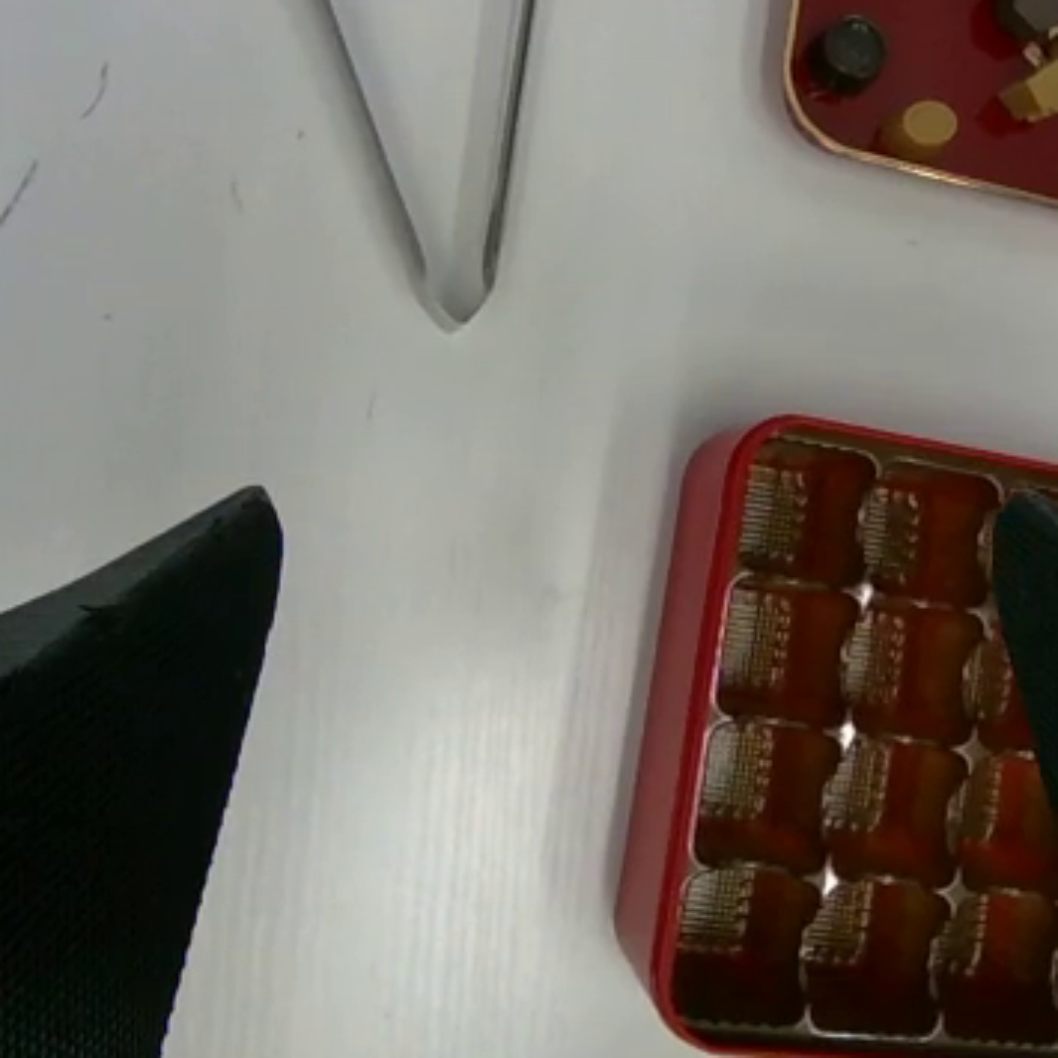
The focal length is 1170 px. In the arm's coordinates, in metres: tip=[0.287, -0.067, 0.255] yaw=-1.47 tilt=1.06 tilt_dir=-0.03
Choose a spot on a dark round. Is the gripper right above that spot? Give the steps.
Dark round: pixel (847, 58)
Spot straight below the gripper: (473, 565)
Gap right in the image ≈ 0.126 m
Gap up in the image ≈ 0.178 m
Image right, in the arm's axes = (cos(yaw), sin(yaw)) = (cos(-1.47), sin(-1.47)) = (0.101, -0.995)
Image up, in the arm's axes = (-sin(yaw), cos(yaw)) = (0.995, 0.101)
Move = gap right × image right + gap up × image up = 0.126 × (0.101, -0.995) + 0.178 × (0.995, 0.101) = (0.190, -0.107) m
Target = tip + move = (0.287, -0.067) + (0.190, -0.107) = (0.477, -0.174) m
Distance to move = √(0.190² + (-0.107)²) = 0.218 m
Lined up (within 0.02 m)? 0.218 ≥ 0.02, so no
